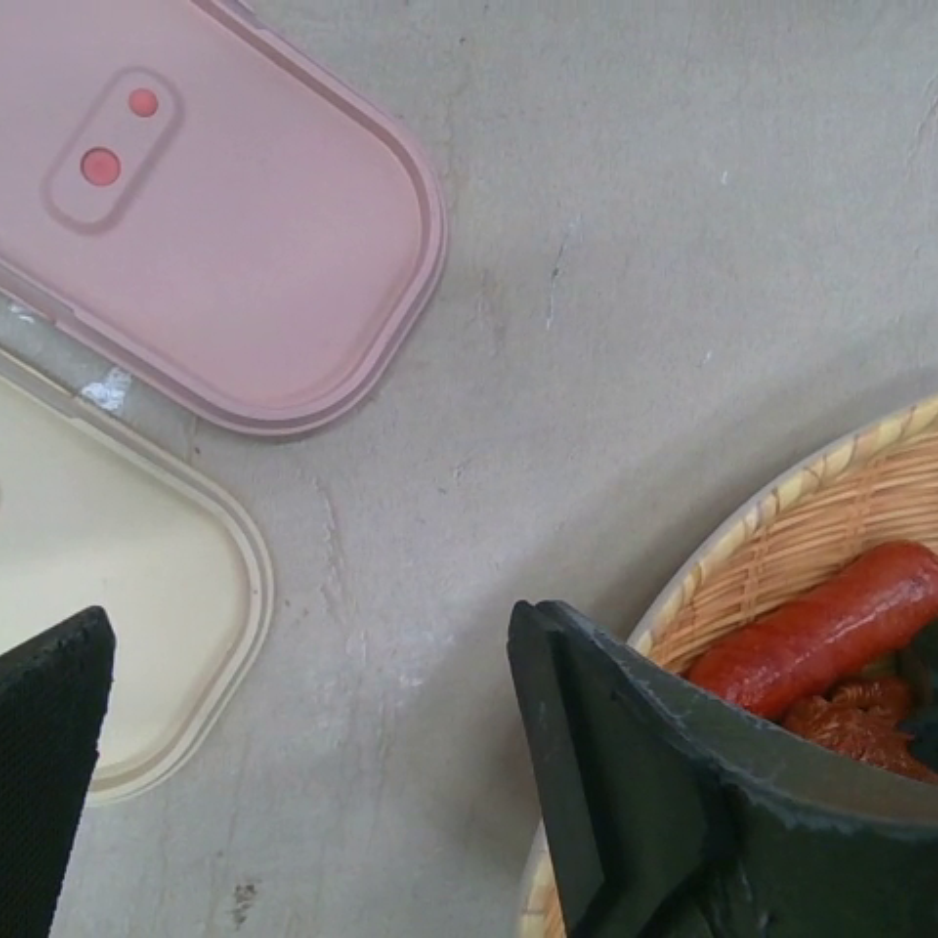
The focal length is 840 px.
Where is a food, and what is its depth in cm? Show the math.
Position in the image: (856, 616)
Endpoints: (801, 597), (849, 676)
Apparent size = sqrt((849 - 801)**2 + (676 - 597)**2) = 92 px
True size ~ 2.7 cm
Distance from the camera = focal length * true size / apparent size = 840 * 2.7 / 92 = 24.7 cm
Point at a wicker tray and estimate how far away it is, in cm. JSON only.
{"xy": [927, 479], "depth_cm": 26.5}
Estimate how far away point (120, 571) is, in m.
0.238
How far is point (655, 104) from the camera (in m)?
0.262
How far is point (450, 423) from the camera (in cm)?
25.8
